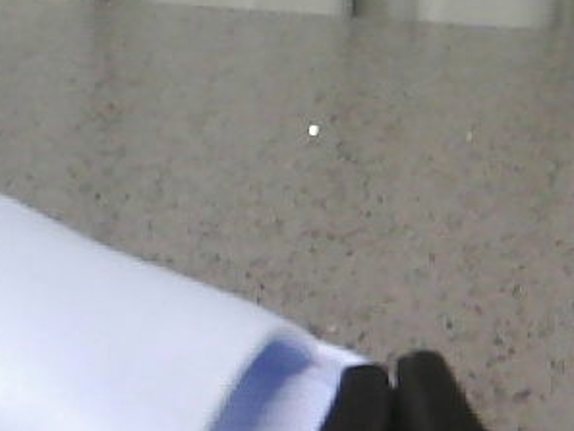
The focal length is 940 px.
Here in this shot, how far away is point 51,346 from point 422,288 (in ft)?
0.49

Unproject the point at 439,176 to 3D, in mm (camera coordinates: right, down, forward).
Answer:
(65, -16, 396)

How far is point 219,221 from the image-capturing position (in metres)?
0.36

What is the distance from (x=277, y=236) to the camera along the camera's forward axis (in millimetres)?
346

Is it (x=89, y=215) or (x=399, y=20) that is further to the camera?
(x=399, y=20)

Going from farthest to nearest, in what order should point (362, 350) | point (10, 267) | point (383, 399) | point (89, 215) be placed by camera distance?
point (89, 215)
point (362, 350)
point (10, 267)
point (383, 399)

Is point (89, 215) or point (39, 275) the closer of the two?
point (39, 275)

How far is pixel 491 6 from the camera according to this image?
602 millimetres

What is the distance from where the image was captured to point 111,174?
0.39 meters

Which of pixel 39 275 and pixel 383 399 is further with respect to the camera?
pixel 39 275

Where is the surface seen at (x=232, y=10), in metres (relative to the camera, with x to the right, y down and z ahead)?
(-0.035, -0.135, 0.624)

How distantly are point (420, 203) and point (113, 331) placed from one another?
0.20 metres

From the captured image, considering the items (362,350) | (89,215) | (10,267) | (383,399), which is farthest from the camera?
(89,215)

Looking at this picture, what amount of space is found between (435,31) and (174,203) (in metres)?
0.29

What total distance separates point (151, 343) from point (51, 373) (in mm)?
20

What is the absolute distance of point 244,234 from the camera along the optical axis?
34.8cm

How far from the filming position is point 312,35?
580mm

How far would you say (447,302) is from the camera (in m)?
0.31

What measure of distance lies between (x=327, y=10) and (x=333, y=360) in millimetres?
416

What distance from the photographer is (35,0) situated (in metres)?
0.62

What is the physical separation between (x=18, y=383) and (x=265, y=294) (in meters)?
0.13

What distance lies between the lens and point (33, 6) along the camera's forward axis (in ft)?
2.02

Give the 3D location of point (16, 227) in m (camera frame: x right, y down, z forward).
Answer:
(-0.061, 0.002, 0.225)
